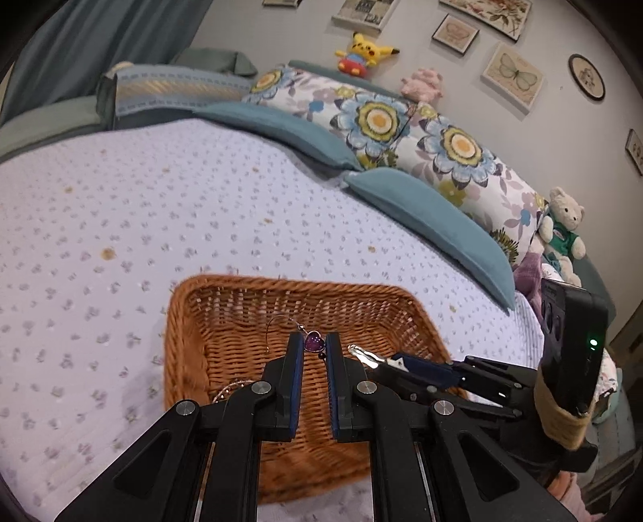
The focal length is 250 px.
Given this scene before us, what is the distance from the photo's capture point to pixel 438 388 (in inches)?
5.45

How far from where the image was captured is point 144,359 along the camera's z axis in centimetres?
18.3

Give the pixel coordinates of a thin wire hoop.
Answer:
(277, 321)

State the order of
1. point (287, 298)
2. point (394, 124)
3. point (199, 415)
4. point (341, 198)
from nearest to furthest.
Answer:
point (199, 415)
point (287, 298)
point (341, 198)
point (394, 124)

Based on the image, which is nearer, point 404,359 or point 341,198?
point 404,359

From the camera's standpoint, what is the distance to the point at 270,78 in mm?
860

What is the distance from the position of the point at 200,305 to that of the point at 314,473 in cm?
17.2

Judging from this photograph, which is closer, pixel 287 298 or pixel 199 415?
pixel 199 415

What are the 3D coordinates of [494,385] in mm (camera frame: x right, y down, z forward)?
(135, 83, 138)

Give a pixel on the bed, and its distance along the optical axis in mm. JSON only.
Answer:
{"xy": [121, 209], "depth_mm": 295}

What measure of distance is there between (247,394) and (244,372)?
15.4cm

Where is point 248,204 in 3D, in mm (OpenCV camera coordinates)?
(-132, -138, 461)

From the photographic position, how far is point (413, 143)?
760mm

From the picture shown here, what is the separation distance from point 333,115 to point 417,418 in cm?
95.9

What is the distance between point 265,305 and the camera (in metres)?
0.246

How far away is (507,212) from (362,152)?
1.878 ft

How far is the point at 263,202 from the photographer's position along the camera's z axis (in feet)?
1.627

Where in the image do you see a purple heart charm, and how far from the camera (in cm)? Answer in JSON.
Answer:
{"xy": [314, 343], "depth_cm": 12.9}

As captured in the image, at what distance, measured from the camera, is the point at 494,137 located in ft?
2.582

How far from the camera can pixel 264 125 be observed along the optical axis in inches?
26.58
